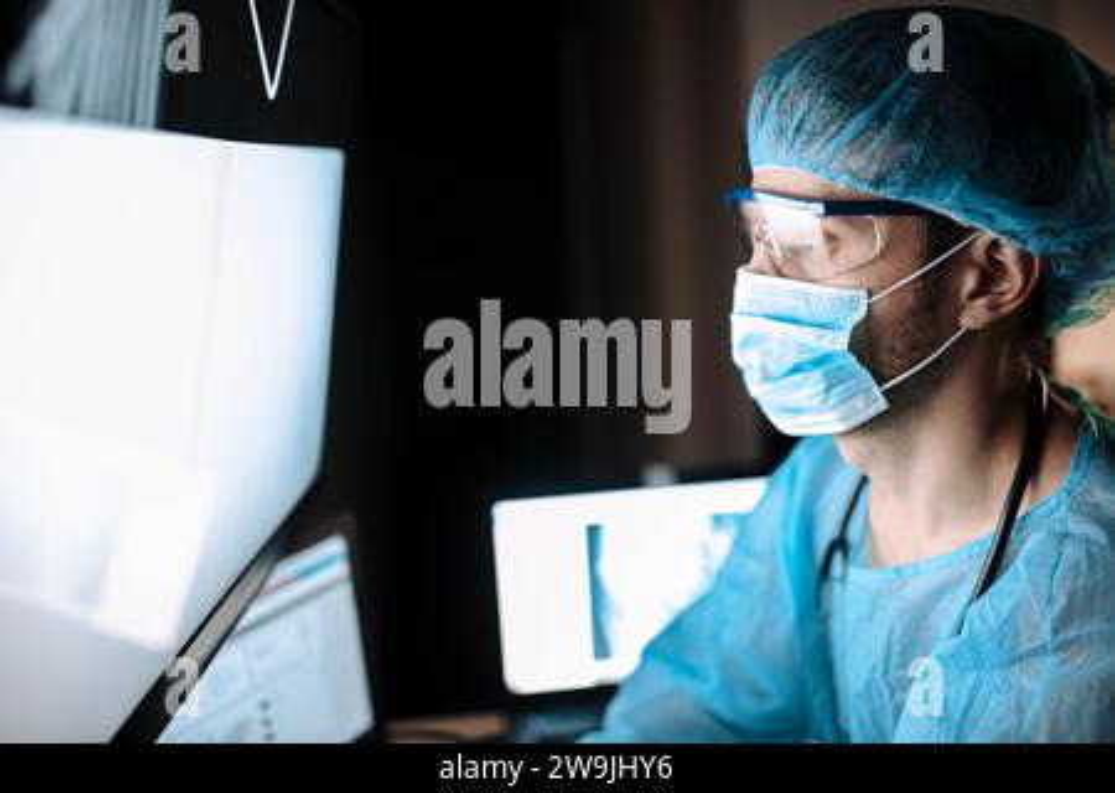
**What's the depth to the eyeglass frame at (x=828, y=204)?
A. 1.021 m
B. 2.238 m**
A

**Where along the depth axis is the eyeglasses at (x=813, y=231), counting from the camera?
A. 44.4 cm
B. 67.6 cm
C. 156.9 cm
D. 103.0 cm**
D

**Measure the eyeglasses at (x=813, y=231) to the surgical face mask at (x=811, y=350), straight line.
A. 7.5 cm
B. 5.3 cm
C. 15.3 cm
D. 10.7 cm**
A

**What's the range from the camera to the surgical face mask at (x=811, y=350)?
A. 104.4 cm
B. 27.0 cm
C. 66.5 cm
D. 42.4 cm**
A

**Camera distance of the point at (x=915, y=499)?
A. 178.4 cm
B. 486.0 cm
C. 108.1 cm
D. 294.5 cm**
C

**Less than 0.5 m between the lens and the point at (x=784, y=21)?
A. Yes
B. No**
B

